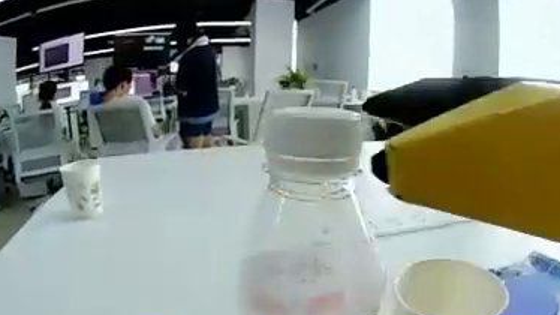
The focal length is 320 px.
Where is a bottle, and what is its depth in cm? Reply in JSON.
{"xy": [310, 278], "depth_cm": 9.8}
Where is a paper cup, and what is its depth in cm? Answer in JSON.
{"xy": [81, 174], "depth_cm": 40.4}
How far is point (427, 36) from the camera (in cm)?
311.2
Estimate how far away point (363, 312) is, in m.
0.105
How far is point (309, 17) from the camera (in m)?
5.942
